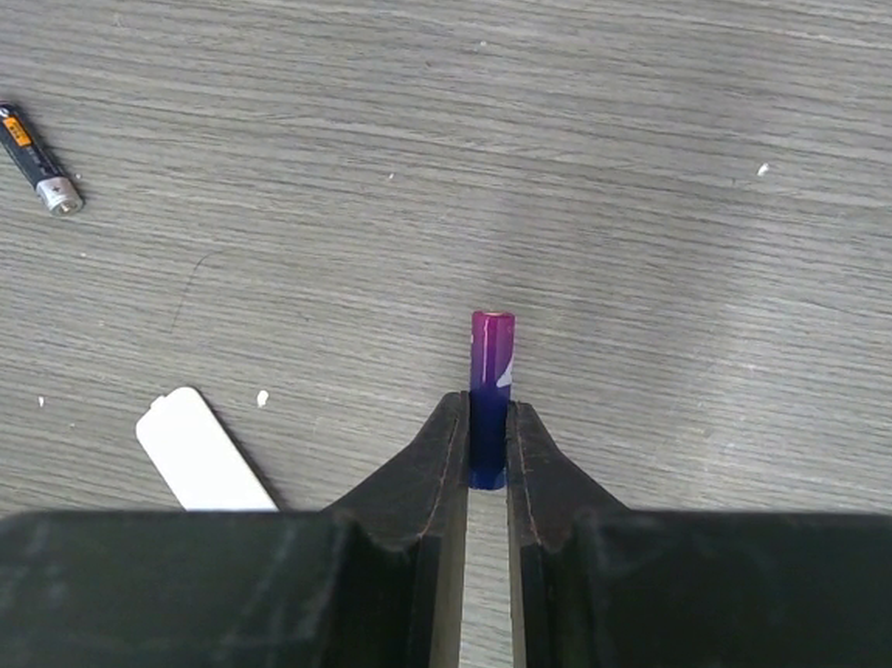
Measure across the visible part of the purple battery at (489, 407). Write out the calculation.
True size ≈ 4.2 cm
Edge pixels: (487, 489), (493, 314)
Size in the image = √((493 - 487)² + (489 - 314)²) = 175 px
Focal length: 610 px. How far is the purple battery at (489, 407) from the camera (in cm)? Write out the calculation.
Distance = focal length × true size / size in the image = 610 × 4.2 / 175 = 14.6 cm
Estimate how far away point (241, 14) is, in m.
0.190
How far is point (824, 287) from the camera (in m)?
0.181
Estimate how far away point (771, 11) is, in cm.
17.6
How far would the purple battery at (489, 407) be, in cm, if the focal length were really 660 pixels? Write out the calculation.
Distance = focal length × true size / size in the image = 660 × 4.2 / 175 = 15.8 cm
